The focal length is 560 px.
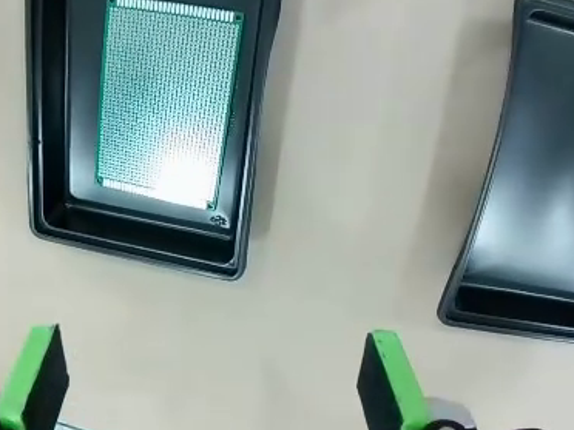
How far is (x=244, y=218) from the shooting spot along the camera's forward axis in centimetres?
30.0

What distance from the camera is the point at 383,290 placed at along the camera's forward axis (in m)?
0.35

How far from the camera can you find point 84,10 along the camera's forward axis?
0.947 feet

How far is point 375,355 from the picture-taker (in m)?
0.13

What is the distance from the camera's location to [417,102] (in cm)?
29.7

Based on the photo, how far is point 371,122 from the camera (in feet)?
1.00

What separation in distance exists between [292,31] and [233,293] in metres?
0.17

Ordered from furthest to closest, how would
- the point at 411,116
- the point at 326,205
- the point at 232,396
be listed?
the point at 232,396 > the point at 326,205 > the point at 411,116

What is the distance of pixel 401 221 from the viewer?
326 millimetres

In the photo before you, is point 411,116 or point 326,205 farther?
point 326,205

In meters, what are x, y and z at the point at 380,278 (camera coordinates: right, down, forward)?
(0.059, 0.040, 0.343)

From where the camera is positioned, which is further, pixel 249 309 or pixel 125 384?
pixel 125 384

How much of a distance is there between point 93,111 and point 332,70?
144 mm

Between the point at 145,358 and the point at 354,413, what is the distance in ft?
0.52

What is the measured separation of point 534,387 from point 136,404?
1.000 feet

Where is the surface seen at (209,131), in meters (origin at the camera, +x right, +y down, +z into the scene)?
(-0.044, -0.048, 0.314)

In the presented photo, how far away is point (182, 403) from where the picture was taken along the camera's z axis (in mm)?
403

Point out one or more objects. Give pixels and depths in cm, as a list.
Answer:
- green BCB (168, 100): 30.8 cm
